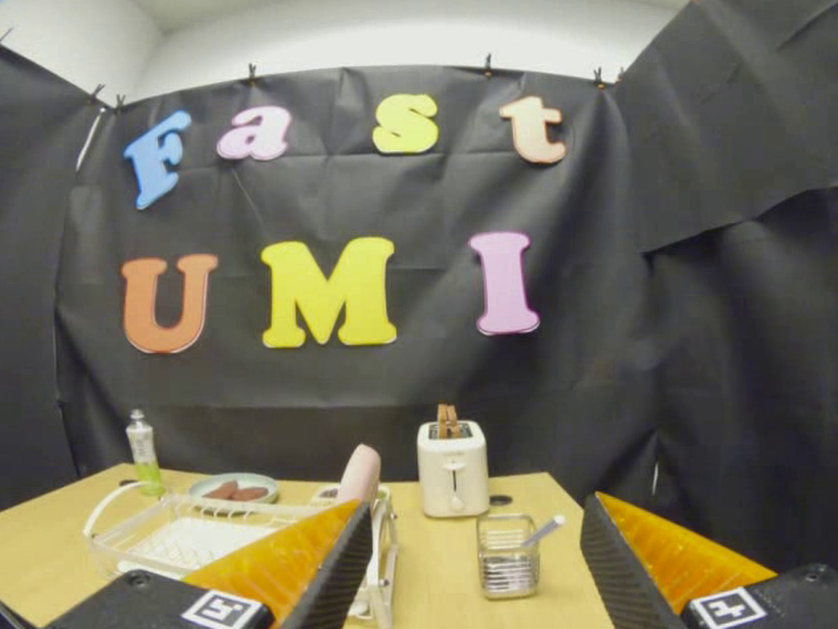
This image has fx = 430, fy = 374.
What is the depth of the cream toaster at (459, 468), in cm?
74.6
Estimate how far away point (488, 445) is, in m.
1.05
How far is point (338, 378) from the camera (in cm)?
100.3
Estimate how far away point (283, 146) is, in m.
1.01
